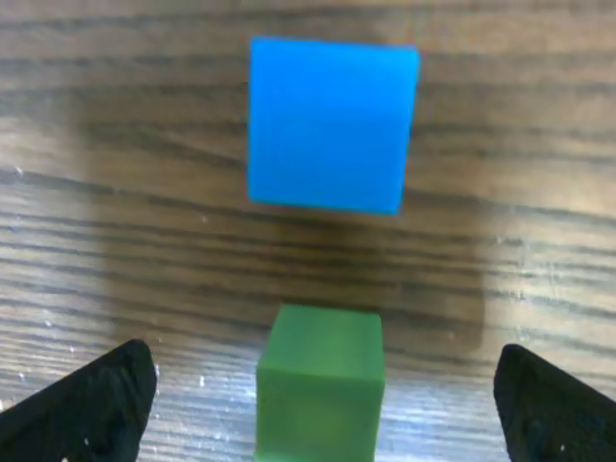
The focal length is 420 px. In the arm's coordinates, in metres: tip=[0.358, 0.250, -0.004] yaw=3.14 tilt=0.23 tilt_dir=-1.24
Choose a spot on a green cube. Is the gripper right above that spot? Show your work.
Green cube: pixel (321, 376)
Where the gripper would land: (322, 364)
Error right in the picture ≈ 0.001 m
Error up in the picture ≈ 0.006 m, after correcting for the viewing angle (in raw pixels, the point is below the landing spot)
Picture right, in the arm's axes = (cos(yaw), sin(yaw)) = (cos(3.14), sin(3.14)) = (-1.000, 0.002)
Picture up, in the arm's axes = (-sin(yaw), cos(yaw)) = (-0.002, -1.000)
Move = error right * picture right + error up * picture up = 0.001 * (-1.000, 0.002) + 0.006 * (-0.002, -1.000) = (-0.001, -0.006) m
New position = tip + move = (0.358, 0.250) + (-0.001, -0.006) = (0.357, 0.244) m
Distance to move = sqrt((-0.001)^2 + (-0.006)^2) = 0.006 m
Lined up (within 0.02 m)? 0.006 < 0.02, so yes
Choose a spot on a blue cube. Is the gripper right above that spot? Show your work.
Blue cube: pixel (330, 122)
Where the gripper would land: (322, 364)
Error right in the picture ≈ 0.001 m
Error up in the picture ≈ 0.055 m
Picture right, in the arm's axes = (cos(yaw), sin(yaw)) = (cos(3.14), sin(3.14)) = (-1.000, 0.002)
Picture up, in the arm's axes = (-sin(yaw), cos(yaw)) = (-0.002, -1.000)
Move = error right * picture right + error up * picture up = 0.001 * (-1.000, 0.002) + 0.055 * (-0.002, -1.000) = (-0.001, -0.055) m
New position = tip + move = (0.358, 0.250) + (-0.001, -0.055) = (0.357, 0.195) m
Distance to move = sqrt((-0.001)^2 + (-0.055)^2) = 0.055 m
Lined up (within 0.02 m)? 0.055 >= 0.02, so no
